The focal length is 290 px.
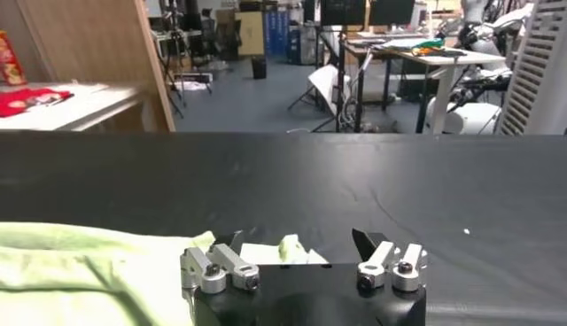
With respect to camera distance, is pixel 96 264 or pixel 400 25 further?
pixel 400 25

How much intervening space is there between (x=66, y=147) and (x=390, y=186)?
624 mm

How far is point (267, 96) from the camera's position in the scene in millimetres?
3979

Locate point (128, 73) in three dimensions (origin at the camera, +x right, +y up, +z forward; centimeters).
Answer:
(-76.4, 45.7, 141.4)

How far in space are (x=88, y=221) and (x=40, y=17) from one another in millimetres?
1383

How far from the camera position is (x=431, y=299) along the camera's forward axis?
25.3 cm

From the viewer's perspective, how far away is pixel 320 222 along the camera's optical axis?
0.35 meters

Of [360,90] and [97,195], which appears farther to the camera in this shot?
[360,90]

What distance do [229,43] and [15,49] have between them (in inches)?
226.98

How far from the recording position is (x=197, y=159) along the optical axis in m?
0.51

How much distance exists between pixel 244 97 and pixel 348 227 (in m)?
3.79

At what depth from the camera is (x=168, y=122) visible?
1.11 meters

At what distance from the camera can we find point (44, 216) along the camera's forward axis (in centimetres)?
38.5

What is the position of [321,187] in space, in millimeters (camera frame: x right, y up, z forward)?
(51, -28, 419)

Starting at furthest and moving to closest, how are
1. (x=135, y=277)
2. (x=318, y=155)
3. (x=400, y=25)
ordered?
(x=400, y=25), (x=318, y=155), (x=135, y=277)

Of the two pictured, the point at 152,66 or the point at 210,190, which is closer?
the point at 210,190

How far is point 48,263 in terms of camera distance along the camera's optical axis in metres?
0.28

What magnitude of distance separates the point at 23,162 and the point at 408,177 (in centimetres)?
67.4

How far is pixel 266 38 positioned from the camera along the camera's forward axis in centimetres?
689.3

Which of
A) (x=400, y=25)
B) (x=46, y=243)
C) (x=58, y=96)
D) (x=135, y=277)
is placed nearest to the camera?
(x=135, y=277)

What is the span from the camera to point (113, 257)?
29.0 centimetres

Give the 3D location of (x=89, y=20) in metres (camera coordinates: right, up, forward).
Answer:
(-0.868, 0.652, 1.282)

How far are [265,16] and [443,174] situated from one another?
7190 mm
